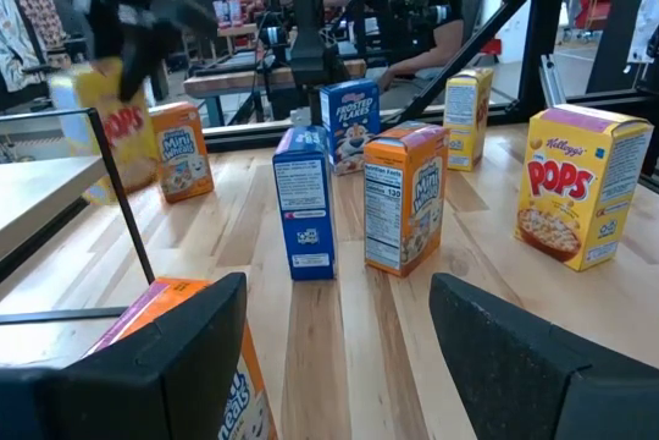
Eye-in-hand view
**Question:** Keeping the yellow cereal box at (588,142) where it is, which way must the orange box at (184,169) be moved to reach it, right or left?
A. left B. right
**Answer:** B

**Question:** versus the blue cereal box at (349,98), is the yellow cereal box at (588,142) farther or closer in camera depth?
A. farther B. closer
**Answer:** B

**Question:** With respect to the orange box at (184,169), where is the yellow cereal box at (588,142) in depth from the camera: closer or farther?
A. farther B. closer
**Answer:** B

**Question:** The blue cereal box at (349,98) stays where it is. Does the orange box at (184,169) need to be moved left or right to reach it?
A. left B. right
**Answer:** B

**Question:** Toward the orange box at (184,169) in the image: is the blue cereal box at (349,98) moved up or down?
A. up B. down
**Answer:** B

